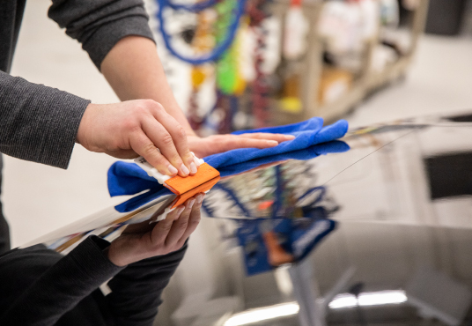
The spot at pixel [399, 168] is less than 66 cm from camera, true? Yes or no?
No

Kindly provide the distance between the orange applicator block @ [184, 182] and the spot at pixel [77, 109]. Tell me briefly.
Around 16.5 cm.

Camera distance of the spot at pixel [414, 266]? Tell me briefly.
That's 68.5 cm.

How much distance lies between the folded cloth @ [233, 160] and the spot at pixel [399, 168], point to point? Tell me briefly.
Best guess: 23.4 cm.

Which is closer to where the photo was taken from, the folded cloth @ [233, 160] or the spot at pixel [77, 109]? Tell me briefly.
The spot at pixel [77, 109] is in front.

